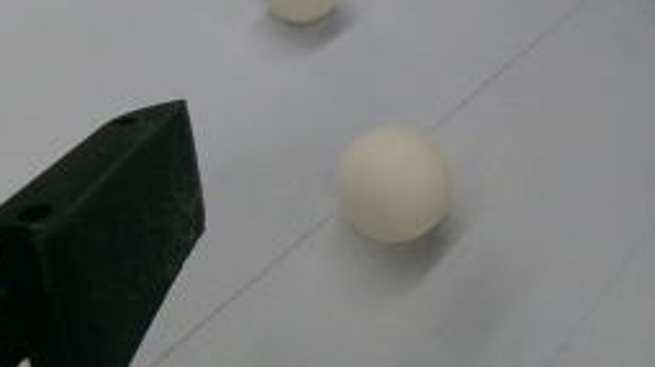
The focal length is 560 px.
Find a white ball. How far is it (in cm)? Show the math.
Position in the image: (391, 165)
Edges: (394, 127), (394, 242)
Size in the image = 242 - 127 = 115 px
Physical size: about 3.8 cm
Distance from the camera = focal length * physical size / size in the image = 560 * 3.8 / 115 = 18.5 cm
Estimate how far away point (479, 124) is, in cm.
23.9
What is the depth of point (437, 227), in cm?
20.9
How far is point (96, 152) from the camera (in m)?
0.08
